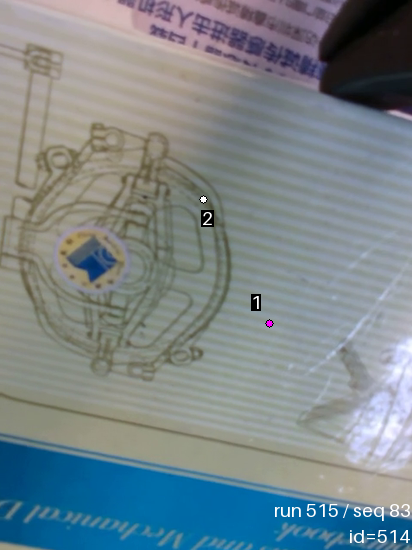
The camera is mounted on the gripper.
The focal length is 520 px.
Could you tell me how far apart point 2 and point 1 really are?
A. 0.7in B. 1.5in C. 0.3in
B.
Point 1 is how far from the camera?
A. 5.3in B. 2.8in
A.
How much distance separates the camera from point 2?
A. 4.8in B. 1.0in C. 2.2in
A.
